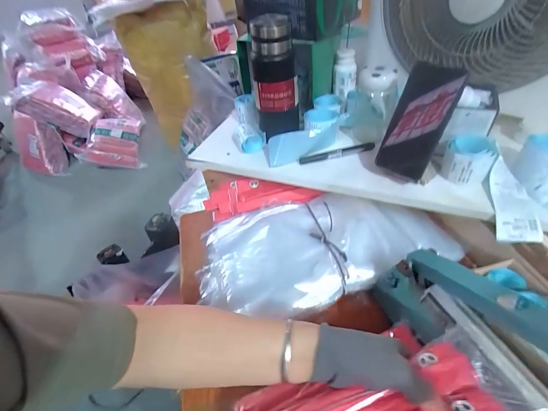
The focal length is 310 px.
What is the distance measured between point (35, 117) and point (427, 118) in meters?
1.816

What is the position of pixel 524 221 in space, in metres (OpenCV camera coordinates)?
(0.343, 0.022, 0.421)

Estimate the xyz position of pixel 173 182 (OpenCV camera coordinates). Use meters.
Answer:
(-0.544, -0.125, 1.665)

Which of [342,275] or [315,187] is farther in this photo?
[315,187]

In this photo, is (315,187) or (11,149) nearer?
(315,187)

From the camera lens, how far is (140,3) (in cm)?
114.0

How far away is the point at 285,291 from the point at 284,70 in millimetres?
377

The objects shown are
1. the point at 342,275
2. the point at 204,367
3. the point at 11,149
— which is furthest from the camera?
the point at 11,149

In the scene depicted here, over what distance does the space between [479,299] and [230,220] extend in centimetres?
41.6

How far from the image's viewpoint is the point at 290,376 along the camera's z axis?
1.035 feet

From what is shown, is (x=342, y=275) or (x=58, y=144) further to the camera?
(x=58, y=144)

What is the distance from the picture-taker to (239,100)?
67.2cm

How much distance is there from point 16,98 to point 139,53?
763mm

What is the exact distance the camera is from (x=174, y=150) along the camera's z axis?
1719 mm

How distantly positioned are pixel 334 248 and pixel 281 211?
132 mm

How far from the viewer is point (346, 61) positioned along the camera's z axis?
0.657 meters

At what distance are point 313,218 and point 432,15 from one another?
412 mm

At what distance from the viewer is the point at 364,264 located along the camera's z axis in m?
0.504

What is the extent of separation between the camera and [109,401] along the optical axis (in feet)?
2.866

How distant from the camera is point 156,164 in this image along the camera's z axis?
1719 mm

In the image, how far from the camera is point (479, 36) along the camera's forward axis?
50.8 centimetres

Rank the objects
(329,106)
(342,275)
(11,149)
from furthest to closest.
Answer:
(11,149)
(329,106)
(342,275)

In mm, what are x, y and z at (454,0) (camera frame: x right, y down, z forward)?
(288, -328, 491)
